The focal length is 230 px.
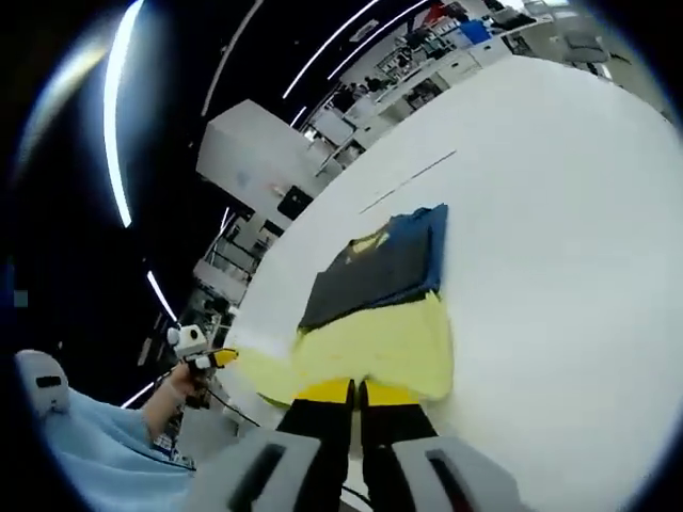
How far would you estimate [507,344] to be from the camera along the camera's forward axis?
15.2 cm

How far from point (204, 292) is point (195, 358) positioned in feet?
19.316

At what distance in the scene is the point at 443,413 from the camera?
6.27 inches

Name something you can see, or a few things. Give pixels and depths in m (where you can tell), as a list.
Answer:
- garment [378,304]: 0.291 m
- white table [555,213]
- light strips [110,117]

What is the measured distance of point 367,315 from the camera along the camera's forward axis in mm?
299

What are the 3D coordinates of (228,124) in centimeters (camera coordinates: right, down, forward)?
(-171.1, -204.4, 225.7)

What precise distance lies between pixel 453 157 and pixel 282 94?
527.8cm

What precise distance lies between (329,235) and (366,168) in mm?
321

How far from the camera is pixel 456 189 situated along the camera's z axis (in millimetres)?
319

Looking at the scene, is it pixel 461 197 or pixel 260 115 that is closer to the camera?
pixel 461 197

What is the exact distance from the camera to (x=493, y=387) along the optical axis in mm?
139

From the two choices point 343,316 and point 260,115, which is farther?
point 260,115

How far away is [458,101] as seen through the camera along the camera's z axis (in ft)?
1.606

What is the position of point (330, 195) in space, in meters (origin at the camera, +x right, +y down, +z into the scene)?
(-0.103, -0.351, 0.989)

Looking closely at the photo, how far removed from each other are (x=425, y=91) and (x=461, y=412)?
4866 mm

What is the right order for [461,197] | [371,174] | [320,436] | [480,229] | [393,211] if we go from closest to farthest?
[320,436] < [480,229] < [461,197] < [393,211] < [371,174]

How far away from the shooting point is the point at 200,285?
16.285 feet

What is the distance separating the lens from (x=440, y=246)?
0.276 m
